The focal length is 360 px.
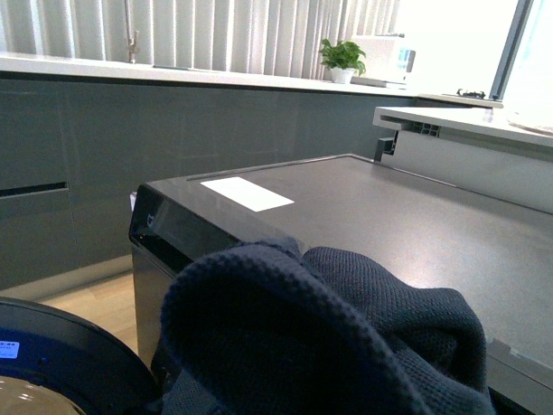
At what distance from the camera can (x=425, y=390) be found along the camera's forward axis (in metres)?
0.07

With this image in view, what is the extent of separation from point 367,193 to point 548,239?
0.27 meters

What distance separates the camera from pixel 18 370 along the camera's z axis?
46.6 centimetres

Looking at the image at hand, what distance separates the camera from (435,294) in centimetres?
7.6

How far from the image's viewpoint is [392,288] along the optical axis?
7.4 cm

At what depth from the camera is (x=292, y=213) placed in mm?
477

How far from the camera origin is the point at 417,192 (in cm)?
66.2

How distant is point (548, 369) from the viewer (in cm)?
26.1

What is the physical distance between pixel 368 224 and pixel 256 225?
0.517 ft

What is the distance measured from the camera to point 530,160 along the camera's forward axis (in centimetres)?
64.3

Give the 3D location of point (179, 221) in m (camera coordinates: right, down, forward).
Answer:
(-0.121, 0.017, 0.450)

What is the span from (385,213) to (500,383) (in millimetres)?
305

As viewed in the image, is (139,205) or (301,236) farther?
(139,205)

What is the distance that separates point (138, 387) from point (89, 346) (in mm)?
98

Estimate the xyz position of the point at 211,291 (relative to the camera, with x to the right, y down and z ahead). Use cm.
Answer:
(-1.2, 1.6, 6.7)

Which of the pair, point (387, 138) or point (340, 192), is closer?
point (340, 192)

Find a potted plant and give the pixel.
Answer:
(342, 59)

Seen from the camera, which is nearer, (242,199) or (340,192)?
(242,199)
